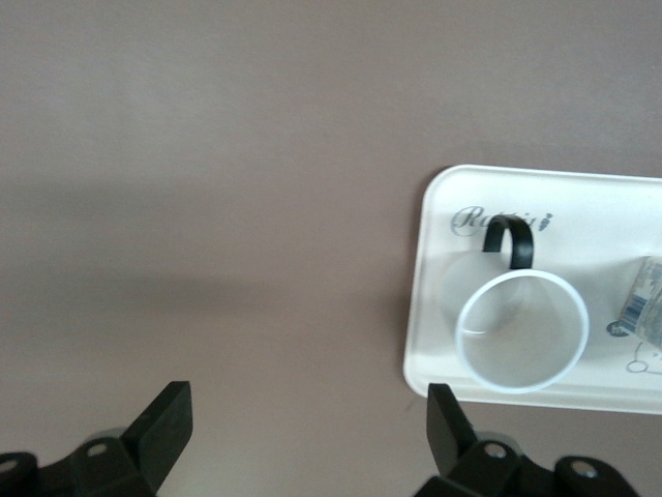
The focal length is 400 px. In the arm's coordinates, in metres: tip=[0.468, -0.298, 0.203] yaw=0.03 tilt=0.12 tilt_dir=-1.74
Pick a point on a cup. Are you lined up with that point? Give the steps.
Cup: at (522, 332)
Where the gripper would land: (328, 274)
Error right in the picture ≈ 0.168 m
Error up in the picture ≈ -0.047 m
Picture right, in the arm's axes = (cos(yaw), sin(yaw)) = (cos(0.03), sin(0.03)) = (1.000, 0.030)
Picture up, in the arm's axes = (-sin(yaw), cos(yaw)) = (-0.030, 1.000)
Move = error right × picture right + error up × picture up = 0.168 × (1.000, 0.030) + (-0.047) × (-0.030, 1.000) = (0.169, -0.042) m
Target = tip + move = (0.468, -0.298) + (0.169, -0.042) = (0.637, -0.340) m
Length of the move = √(0.169² + (-0.042)²) = 0.174 m
Lined up (within 0.02 m)? 0.174 ≥ 0.02, so no
